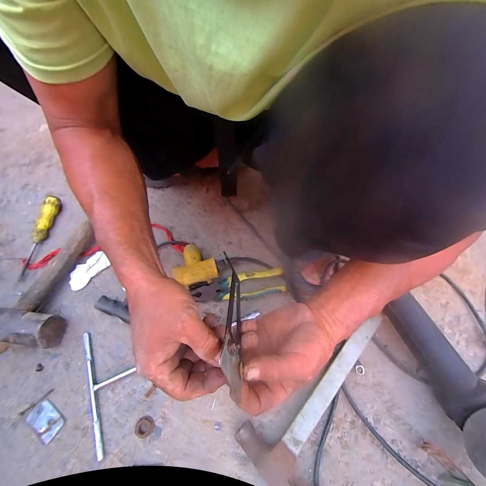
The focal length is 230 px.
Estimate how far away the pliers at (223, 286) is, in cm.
43.4
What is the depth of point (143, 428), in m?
0.324
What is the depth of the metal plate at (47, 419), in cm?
33.2
